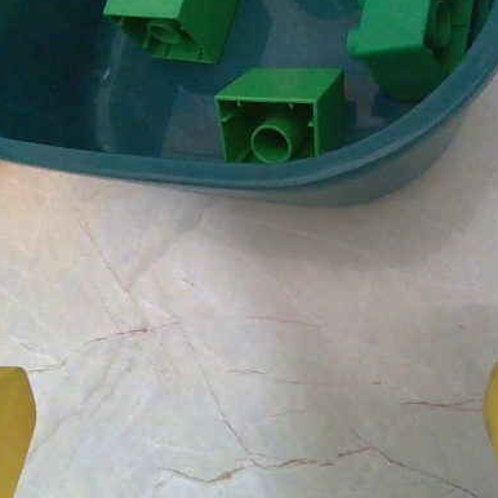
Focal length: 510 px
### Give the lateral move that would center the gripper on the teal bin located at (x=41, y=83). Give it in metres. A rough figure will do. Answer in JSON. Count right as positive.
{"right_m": -0.08}

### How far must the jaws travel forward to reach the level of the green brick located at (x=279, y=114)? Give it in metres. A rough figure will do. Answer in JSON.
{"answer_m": 0.08}

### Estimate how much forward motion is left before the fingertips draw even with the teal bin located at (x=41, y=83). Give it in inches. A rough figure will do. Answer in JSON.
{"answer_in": 5}

